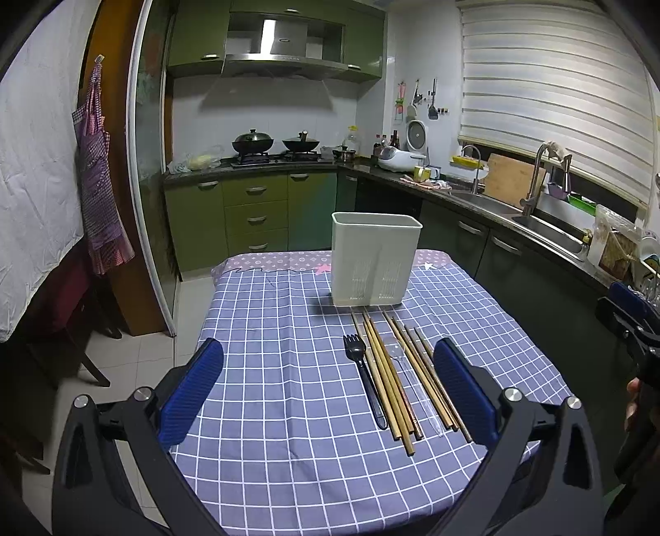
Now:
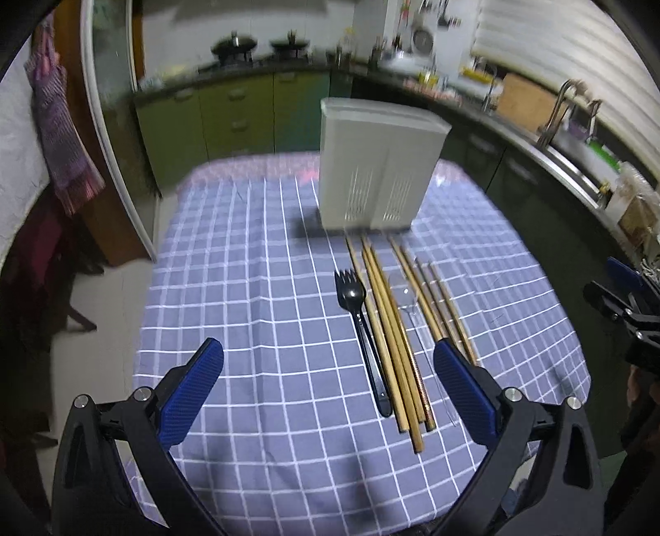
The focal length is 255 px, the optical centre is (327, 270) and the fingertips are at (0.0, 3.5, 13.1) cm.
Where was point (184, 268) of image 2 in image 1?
[227, 329]
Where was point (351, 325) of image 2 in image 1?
[355, 369]
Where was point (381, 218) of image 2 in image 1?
[378, 297]
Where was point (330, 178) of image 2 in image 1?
[339, 270]
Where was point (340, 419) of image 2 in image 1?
[348, 430]
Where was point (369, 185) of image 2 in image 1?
[367, 274]
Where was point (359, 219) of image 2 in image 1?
[361, 299]
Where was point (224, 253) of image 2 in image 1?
[259, 321]
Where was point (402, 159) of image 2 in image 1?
[389, 253]
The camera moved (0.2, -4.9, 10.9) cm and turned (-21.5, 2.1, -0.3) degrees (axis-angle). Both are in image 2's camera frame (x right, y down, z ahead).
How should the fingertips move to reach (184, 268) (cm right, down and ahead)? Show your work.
In image 1: (227, 329)
Lens distortion: too large to triangulate
Estimated depth ≈ 28.2 cm
Right of the camera ≈ -17.8 cm
Down from the camera ≈ -0.2 cm
Offset = (right, down, depth) − fingertips = (-17.8, -0.2, 28.2) − (0.0, 3.5, 13.1) = (-17.8, -3.7, 15.1) cm
Between the fingers? no
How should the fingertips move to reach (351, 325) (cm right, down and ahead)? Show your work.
In image 1: (355, 369)
Lens distortion: too large to triangulate
Estimated depth ≈ 25.4 cm
Right of the camera ≈ 2.5 cm
Down from the camera ≈ 5.6 cm
Offset = (right, down, depth) − fingertips = (2.5, 5.6, 25.4) − (0.0, 3.5, 13.1) = (2.5, 2.1, 12.3) cm
Between the fingers? no
